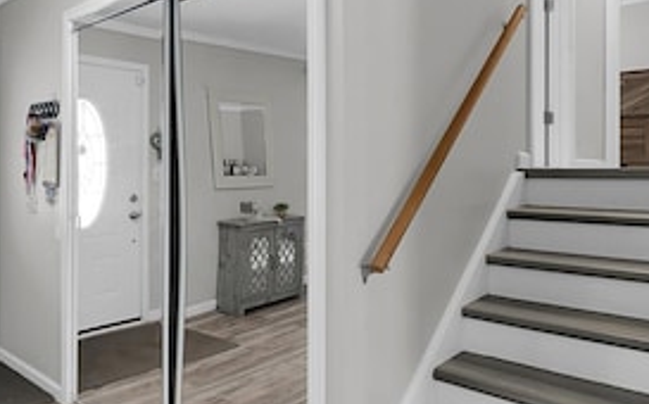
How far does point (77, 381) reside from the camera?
3137 millimetres

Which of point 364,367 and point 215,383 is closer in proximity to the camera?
point 364,367

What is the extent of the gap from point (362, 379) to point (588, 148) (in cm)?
261

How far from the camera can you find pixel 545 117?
327cm

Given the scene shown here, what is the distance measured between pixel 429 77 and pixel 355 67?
510 mm

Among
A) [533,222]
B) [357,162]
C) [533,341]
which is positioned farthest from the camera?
[533,222]

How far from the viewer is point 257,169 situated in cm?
252

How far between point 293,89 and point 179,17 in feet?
2.54

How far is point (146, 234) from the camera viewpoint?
300 cm

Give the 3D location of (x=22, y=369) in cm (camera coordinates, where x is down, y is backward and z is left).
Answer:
(107, -339, 196)

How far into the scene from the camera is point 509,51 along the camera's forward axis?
2912mm

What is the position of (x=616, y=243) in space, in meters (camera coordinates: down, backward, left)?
(0.16, -2.51, -1.18)

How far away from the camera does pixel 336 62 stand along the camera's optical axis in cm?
178

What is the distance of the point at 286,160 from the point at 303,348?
2.44 feet

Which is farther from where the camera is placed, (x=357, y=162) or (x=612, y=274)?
(x=612, y=274)

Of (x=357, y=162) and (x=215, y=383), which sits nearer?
(x=357, y=162)

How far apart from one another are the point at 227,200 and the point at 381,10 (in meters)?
1.15

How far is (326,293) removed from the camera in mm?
1849

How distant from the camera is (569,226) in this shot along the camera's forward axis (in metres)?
2.64

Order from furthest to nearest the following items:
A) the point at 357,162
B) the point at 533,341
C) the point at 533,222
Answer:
the point at 533,222 → the point at 533,341 → the point at 357,162

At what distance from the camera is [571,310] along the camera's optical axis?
2366mm

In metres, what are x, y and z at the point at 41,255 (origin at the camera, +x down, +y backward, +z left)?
(0.32, -3.23, 1.76)

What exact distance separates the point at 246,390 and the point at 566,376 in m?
1.51
